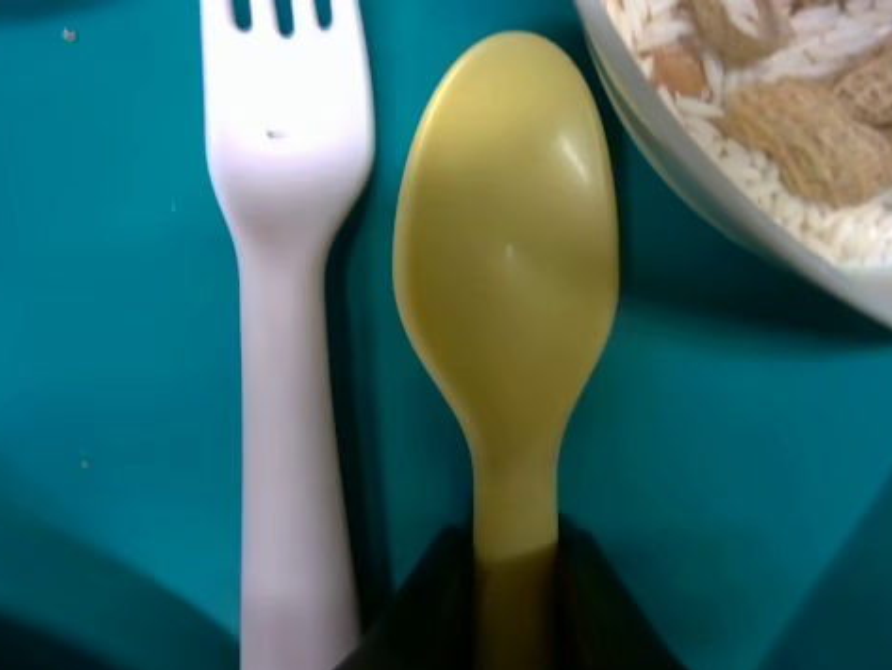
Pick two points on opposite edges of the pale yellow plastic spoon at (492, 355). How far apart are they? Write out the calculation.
Actual size ≈ 2.7 cm
Edge pixels: (419, 355), (598, 355)
Apparent size = 598 − 419 = 179 px
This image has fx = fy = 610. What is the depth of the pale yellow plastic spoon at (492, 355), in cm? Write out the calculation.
Distance from the camera = focal length × actual size ÷ apparent size = 610 × 2.7 ÷ 179 = 9.2 cm
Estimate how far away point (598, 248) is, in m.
0.091
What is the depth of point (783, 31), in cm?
8.4
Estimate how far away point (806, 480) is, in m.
0.100
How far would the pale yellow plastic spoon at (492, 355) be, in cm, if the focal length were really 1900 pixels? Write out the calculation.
Distance from the camera = focal length × actual size ÷ apparent size = 1900 × 2.7 ÷ 179 = 28.7 cm
